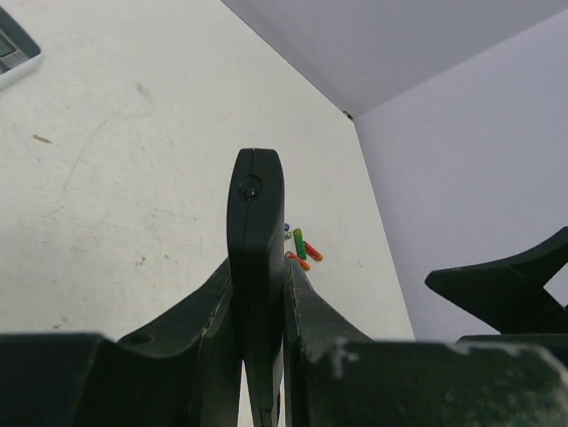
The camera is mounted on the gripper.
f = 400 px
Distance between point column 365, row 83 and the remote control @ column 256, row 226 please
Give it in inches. Just about 34.3 inches.
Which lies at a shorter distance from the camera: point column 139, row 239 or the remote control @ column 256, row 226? It's the remote control @ column 256, row 226.
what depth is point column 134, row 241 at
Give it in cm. Close to 31.2 centimetres.
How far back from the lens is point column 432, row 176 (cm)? That's 86.4 centimetres.
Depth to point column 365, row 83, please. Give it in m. Around 0.890 metres.
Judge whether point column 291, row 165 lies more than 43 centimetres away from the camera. yes
